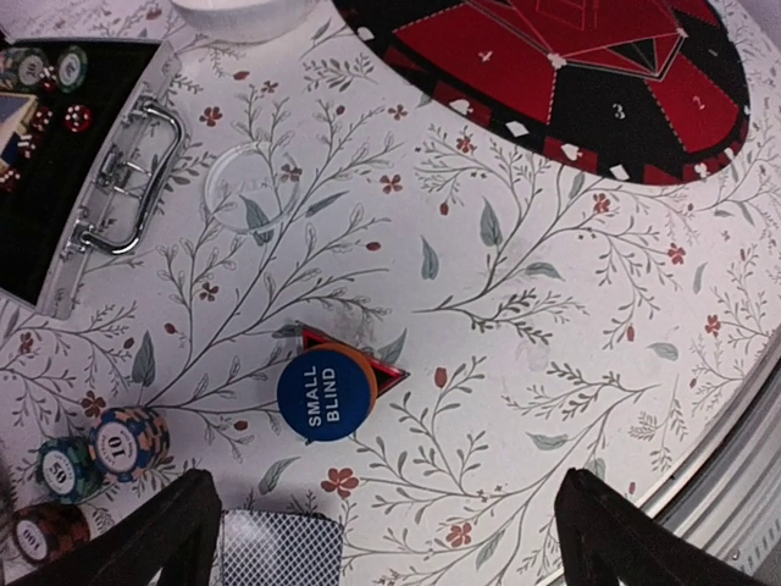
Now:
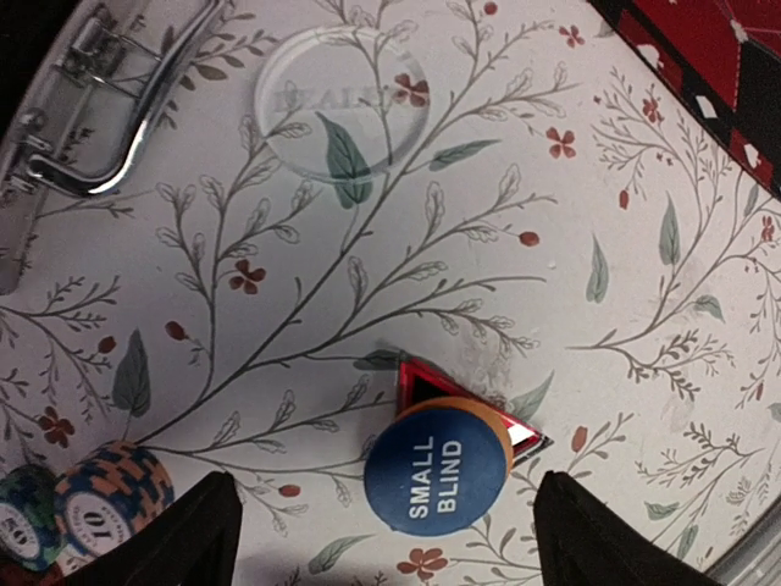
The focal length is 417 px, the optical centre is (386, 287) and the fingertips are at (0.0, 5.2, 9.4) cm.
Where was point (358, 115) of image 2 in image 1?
[262, 192]
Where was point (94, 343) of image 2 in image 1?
[121, 343]
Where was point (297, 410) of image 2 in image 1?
[241, 368]
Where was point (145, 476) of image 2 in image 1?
[150, 419]
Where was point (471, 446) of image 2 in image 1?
[342, 373]
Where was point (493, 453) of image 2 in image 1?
[359, 378]
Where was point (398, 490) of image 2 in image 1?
[299, 405]
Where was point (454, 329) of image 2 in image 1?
[330, 307]
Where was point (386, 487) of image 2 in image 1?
[292, 405]
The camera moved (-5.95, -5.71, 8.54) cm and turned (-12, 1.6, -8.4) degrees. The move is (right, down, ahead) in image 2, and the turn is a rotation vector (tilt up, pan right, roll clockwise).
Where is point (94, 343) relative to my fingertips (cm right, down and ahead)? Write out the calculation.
In image 1: (121, 343)
Lens distortion: large, but it has little effect on this depth
Without the rotation = (121, 343) rotated by (12, -1.6, 8.4) degrees = (104, 215)
Parallax in y = 215 - 343 = -128 px
Pixels from centre = 215 - 287 = -72 px
Depth = (focal length * move down - pixels from centre * move ahead) / parallax = (417 * (-5.71) - (-72) * 8.54) / (-128) = (-2381.07 - (-614.88)) / (-128) = -1766.19 / (-128) = 13.8 cm
Right of the camera ~ -11.7 cm
Down from the camera ~ 2.3 cm
From the fingertips = (right, down, depth) - fingertips = (-11.7, 2.3, 13.8) - (0.0, 5.2, 9.4) = (-11.7, -2.9, 4.4) cm
Between the fingers? no
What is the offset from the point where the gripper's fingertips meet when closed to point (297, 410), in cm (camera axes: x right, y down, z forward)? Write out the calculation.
In image 1: (241, 368)
Lens distortion: small
Without the rotation = (241, 368) rotated by (12, -1.6, 8.4) degrees = (226, 258)
Parallax in y = 258 - 410 = -152 px
Pixels from centre = 258 - 287 = -29 px
Depth = (focal length * move down - pixels from centre * move ahead) / parallax = (417 * (-5.71) - (-29) * 8.54) / (-152) = (-2381.07 - (-247.66)) / (-152) = -2133.41 / (-152) = 14.0 cm
Right of the camera ~ -3.1 cm
Down from the camera ~ 4.3 cm
From the fingertips = (right, down, depth) - fingertips = (-3.1, 4.3, 14.0) - (0.0, 5.2, 9.4) = (-3.1, -0.9, 4.6) cm
Between the fingers? no
